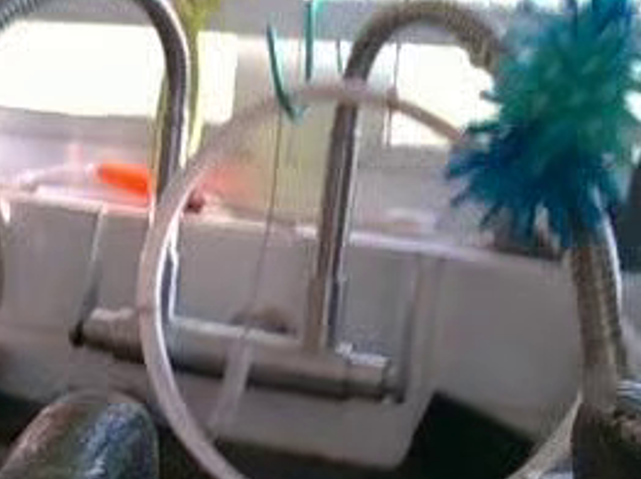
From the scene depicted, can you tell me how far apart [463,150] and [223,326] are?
8.52 inches

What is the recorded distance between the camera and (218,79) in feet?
1.878

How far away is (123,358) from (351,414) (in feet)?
0.427

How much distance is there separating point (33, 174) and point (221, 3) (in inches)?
6.91

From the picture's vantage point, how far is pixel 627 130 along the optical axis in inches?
13.06

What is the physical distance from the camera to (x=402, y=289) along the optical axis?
0.517m

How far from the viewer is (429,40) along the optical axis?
1.602ft

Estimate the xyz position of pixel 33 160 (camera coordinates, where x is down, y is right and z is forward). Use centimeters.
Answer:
(-5.2, -19.3, 64.8)

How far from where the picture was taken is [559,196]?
333 mm

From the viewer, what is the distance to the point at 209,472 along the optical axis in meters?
0.513

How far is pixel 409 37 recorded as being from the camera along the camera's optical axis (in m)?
0.482

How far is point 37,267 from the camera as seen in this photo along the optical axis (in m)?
0.597

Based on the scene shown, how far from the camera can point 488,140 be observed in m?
0.340

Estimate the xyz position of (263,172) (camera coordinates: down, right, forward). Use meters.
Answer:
(-0.037, -0.034, 0.560)

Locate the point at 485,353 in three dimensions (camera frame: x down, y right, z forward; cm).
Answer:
(6.2, 8.8, 52.5)
